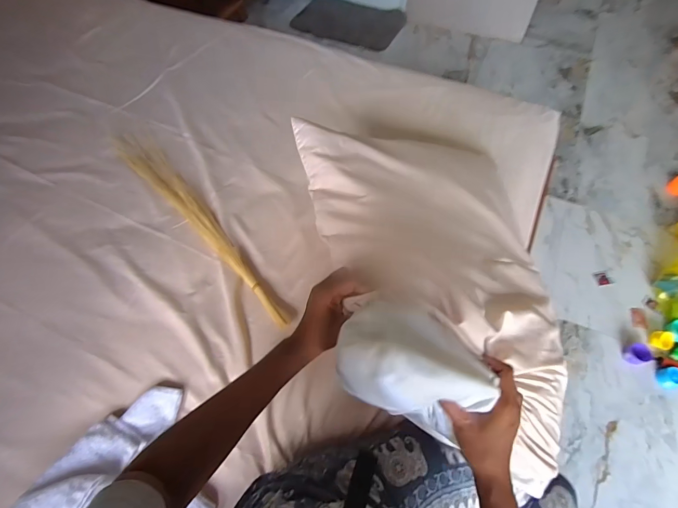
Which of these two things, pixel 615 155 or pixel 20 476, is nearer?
pixel 20 476

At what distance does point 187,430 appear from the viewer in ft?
1.26

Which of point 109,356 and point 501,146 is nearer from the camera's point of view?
point 109,356

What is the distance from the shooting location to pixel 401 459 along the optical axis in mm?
498

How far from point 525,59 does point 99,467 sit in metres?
2.14

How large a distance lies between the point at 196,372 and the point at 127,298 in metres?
0.20

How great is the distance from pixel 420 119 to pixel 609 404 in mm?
924

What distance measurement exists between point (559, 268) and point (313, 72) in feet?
3.25

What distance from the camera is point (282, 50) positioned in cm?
100.1

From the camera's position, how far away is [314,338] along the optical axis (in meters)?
0.41

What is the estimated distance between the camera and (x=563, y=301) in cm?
115.0

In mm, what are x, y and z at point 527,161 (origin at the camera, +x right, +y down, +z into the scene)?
(420, -206, 803)

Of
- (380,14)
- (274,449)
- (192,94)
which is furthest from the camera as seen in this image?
(380,14)

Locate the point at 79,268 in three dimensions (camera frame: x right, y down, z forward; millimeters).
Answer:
(-495, 28, 689)

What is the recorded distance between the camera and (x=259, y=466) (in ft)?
1.82

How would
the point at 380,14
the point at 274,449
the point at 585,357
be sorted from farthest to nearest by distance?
1. the point at 380,14
2. the point at 585,357
3. the point at 274,449

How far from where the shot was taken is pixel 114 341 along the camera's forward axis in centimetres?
65.0

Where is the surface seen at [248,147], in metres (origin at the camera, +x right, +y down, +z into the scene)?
(-0.213, -0.250, 0.849)

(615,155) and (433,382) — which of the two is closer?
(433,382)

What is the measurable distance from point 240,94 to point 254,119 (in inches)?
3.80

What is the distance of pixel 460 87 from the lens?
995 millimetres

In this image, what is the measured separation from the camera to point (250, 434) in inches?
22.45

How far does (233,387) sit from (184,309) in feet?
0.95
